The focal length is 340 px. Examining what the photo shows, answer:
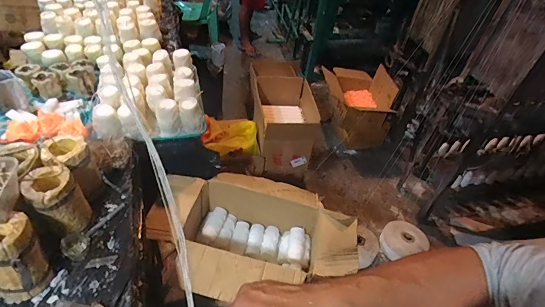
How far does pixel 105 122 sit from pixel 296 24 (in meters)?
1.72

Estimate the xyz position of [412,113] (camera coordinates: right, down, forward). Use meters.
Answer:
(0.937, -0.271, 2.269)

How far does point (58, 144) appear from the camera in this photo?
2.444 ft

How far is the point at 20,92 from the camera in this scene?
3.374ft

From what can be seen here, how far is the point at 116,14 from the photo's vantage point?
4.582 feet

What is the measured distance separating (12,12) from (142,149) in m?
1.20

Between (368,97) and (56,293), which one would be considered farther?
(368,97)

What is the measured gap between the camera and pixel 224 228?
1127 millimetres

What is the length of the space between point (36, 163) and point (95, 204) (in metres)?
0.15

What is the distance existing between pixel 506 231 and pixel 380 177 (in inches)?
28.74

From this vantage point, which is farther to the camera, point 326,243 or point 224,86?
point 224,86

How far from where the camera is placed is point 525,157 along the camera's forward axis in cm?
190.9

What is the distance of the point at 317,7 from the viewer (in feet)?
7.50

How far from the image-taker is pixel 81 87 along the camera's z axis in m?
1.12

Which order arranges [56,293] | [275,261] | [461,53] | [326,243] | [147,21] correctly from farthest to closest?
[461,53] > [147,21] > [275,261] > [326,243] > [56,293]

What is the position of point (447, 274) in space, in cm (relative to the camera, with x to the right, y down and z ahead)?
(20.0, 13.8, 38.7)

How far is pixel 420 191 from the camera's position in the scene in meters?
1.92

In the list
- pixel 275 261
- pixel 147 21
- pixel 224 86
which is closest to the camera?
pixel 275 261

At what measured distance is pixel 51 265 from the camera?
26.76 inches

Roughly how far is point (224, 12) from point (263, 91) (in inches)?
48.11

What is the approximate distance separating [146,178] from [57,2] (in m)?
0.94

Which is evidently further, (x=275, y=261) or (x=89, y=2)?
(x=89, y=2)

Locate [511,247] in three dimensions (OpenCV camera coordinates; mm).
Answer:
(271, 106, 382)
